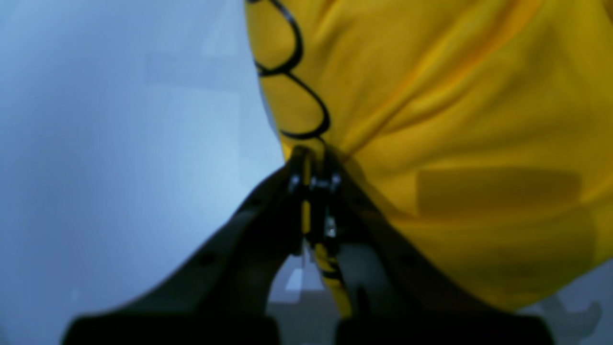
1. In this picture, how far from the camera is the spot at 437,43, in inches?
4.5
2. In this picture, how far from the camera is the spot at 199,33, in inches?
4.8
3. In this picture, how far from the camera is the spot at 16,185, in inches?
5.5
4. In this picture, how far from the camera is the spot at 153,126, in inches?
4.9
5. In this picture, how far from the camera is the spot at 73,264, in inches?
5.3
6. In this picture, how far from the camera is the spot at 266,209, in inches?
3.2
